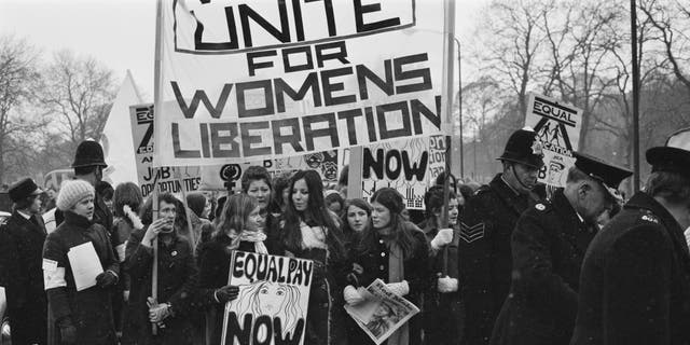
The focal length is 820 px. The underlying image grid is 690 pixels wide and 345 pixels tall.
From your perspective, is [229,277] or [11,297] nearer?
[229,277]

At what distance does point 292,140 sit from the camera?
6.30m

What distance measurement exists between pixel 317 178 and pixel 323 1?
137cm

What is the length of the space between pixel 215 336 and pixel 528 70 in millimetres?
43553

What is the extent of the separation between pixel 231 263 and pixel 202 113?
4.11 feet

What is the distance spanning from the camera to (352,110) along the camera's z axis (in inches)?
249

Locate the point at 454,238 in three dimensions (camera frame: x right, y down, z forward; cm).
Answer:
(105, 64, 788)

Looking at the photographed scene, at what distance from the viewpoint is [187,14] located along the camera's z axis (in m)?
6.30

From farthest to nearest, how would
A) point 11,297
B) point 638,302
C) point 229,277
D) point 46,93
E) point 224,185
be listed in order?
point 46,93
point 224,185
point 11,297
point 229,277
point 638,302

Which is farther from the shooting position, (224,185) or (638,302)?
(224,185)

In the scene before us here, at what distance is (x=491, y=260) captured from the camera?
566cm

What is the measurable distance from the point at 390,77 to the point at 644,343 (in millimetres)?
3715

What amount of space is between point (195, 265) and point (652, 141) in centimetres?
3905

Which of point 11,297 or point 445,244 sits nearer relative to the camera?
point 445,244

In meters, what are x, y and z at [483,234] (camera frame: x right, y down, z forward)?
(0.95, 0.42, 5.64)

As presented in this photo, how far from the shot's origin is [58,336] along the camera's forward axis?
648 centimetres

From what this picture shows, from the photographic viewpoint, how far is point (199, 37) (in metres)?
6.29

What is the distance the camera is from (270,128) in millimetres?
6312

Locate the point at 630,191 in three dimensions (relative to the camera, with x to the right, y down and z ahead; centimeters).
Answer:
(1237, 82, 3569)

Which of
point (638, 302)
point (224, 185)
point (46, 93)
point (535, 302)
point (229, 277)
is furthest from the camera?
point (46, 93)

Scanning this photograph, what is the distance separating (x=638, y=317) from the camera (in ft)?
9.59

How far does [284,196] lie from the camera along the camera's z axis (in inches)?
281

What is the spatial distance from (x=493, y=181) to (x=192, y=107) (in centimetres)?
231
